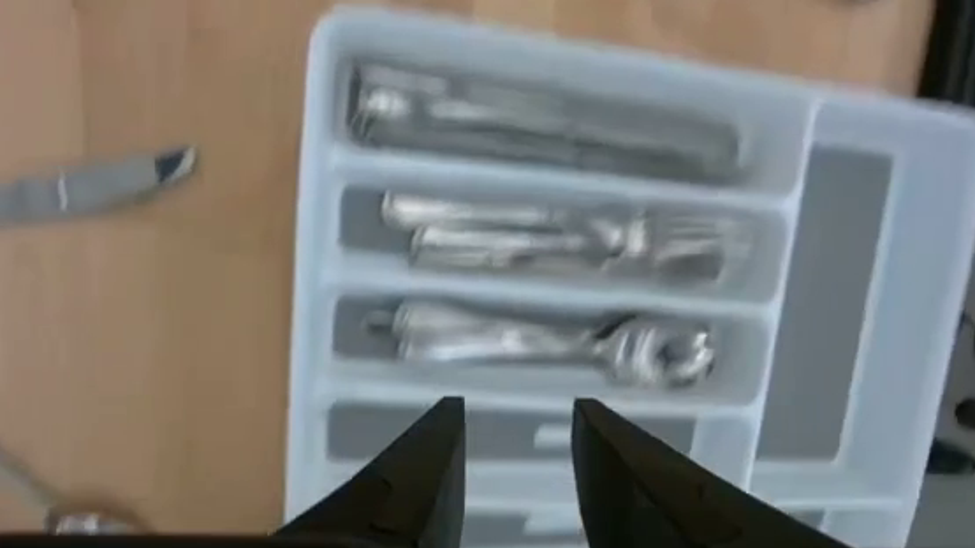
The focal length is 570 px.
Prompt: my fingertips and the white tray at pixel (854, 335), less than 70 cm apart?
Response: Yep

